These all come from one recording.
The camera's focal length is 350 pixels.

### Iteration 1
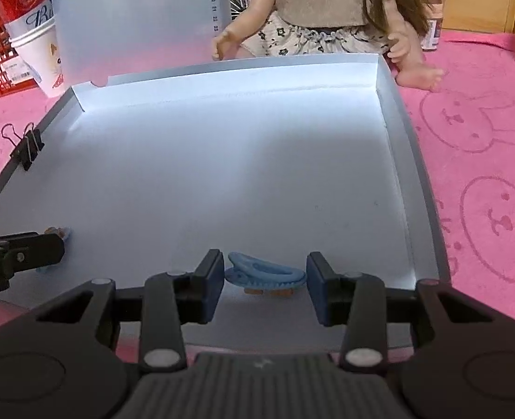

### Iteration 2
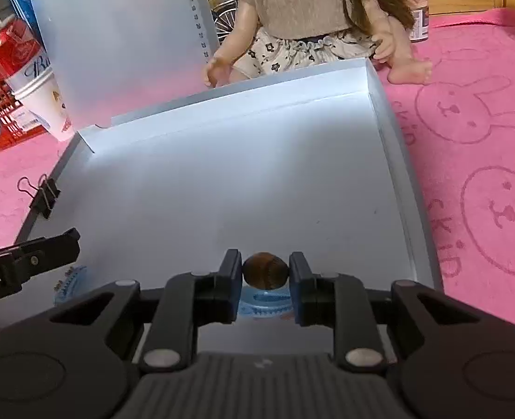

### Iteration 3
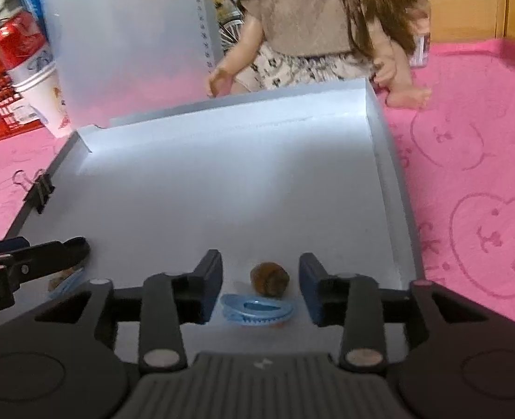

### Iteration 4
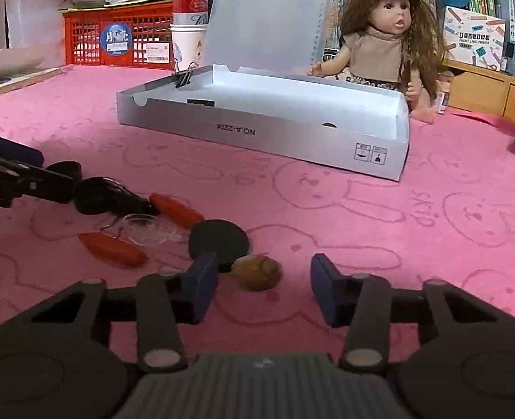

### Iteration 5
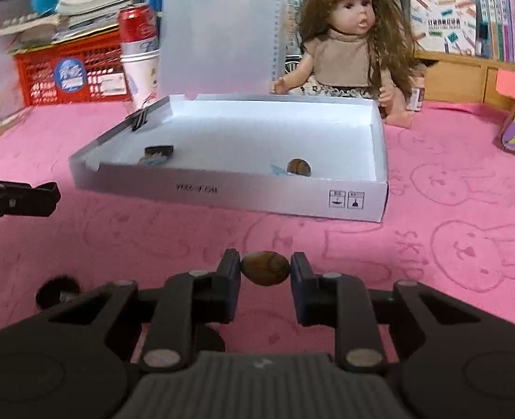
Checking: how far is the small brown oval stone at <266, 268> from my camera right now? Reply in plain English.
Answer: From the viewpoint of this photo, the small brown oval stone at <266, 268> is 14.3 cm away.
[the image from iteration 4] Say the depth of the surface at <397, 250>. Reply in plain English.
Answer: The camera sees the surface at <397, 250> at a depth of 19.9 cm.
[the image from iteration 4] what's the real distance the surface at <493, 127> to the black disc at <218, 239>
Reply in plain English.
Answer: A straight line from the surface at <493, 127> to the black disc at <218, 239> would be 52.4 cm long.
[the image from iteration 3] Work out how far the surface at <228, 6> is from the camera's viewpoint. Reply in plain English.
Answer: The distance between the lens and the surface at <228, 6> is 31.0 cm.
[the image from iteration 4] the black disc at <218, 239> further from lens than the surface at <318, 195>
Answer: No.
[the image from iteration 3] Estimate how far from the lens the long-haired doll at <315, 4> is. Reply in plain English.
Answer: The photo places the long-haired doll at <315, 4> at a depth of 26.6 cm.
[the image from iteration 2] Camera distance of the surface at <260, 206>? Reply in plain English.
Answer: In camera coordinates, the surface at <260, 206> has a depth of 22.8 cm.
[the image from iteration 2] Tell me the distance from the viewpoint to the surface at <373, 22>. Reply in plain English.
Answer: Measured from the camera, the surface at <373, 22> is 24.5 cm away.
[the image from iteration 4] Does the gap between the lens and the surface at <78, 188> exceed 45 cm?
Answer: No.
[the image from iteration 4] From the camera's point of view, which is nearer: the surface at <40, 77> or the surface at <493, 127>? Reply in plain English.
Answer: Looking at the surface at <40, 77> and the surface at <493, 127>, the camera sits closer to the surface at <493, 127>.
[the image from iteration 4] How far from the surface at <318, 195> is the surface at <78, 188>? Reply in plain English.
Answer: The surface at <78, 188> and the surface at <318, 195> sit about 17.0 cm from each other.
